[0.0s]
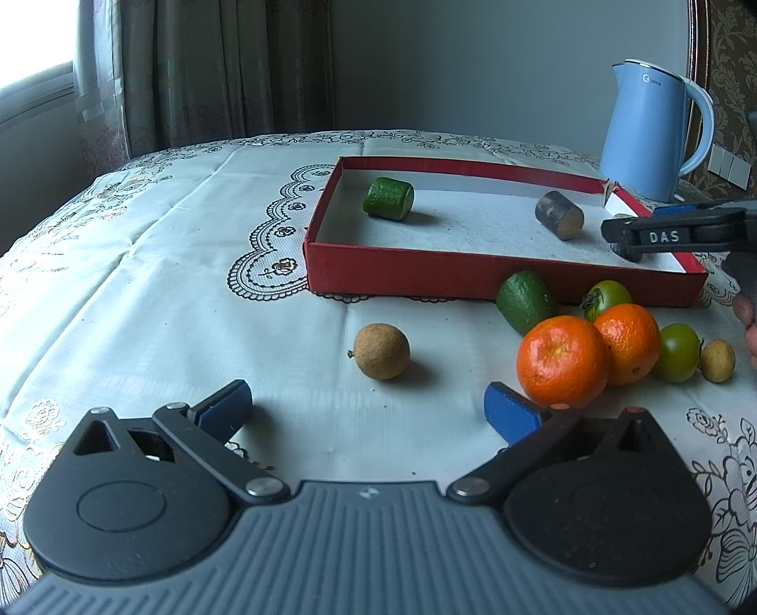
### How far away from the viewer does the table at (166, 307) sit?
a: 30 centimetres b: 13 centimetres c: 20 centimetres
c: 20 centimetres

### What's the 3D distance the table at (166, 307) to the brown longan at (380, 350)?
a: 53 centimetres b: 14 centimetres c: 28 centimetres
b: 14 centimetres

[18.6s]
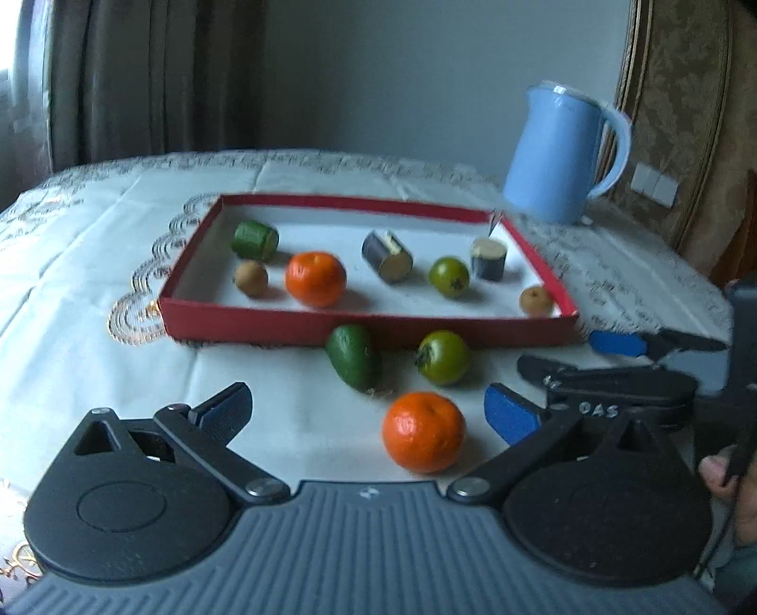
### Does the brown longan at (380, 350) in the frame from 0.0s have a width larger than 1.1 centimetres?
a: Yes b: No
a: Yes

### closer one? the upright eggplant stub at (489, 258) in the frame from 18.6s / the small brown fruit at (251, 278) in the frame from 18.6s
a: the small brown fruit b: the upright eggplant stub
a: the small brown fruit

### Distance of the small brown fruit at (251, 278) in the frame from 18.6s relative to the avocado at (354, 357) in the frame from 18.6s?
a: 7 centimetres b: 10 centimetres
b: 10 centimetres

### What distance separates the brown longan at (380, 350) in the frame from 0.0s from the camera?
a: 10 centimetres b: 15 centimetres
b: 15 centimetres

